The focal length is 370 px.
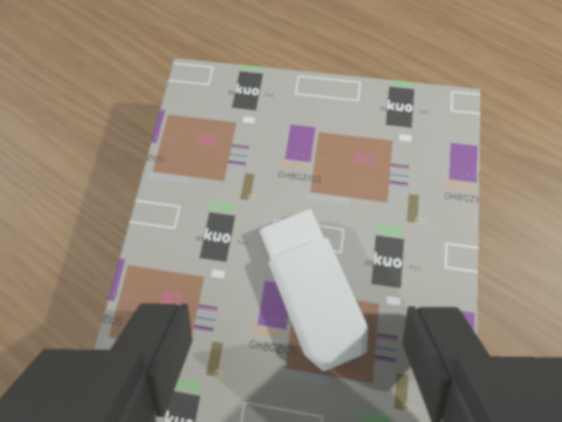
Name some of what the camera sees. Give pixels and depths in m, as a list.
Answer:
- book (275, 167): 0.133 m
- plug (315, 291): 0.111 m

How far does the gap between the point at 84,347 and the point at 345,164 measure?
0.131m

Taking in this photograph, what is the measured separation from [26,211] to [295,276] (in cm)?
13.9

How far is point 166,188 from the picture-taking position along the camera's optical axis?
0.133 m

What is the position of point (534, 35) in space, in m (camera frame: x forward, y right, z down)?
(0.183, 0.128, -0.088)

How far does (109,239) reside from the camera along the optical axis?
167 mm

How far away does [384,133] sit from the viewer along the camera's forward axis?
0.134 meters

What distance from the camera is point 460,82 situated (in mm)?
178

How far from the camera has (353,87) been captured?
140mm

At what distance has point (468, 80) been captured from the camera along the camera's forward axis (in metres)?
0.178

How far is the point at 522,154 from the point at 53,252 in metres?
0.218

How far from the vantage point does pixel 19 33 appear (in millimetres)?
202

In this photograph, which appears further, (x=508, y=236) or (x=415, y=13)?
(x=415, y=13)

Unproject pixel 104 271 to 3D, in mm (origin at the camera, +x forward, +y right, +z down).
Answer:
(163, -78, 27)

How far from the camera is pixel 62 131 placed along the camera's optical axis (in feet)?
0.601

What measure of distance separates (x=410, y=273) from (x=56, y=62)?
0.204 meters
